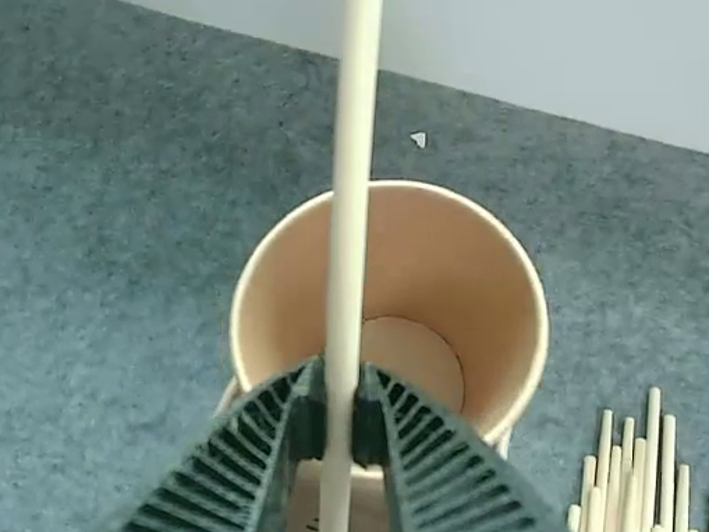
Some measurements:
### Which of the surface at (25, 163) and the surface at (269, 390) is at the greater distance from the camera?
The surface at (25, 163).

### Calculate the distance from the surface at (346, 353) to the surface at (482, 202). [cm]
27.5 centimetres.

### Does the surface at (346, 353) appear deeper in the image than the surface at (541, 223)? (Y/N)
N.

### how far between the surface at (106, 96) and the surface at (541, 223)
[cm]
29.9 centimetres.

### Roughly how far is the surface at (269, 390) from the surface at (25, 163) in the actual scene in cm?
36.3 centimetres.

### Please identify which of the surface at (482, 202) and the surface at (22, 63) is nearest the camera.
The surface at (482, 202).

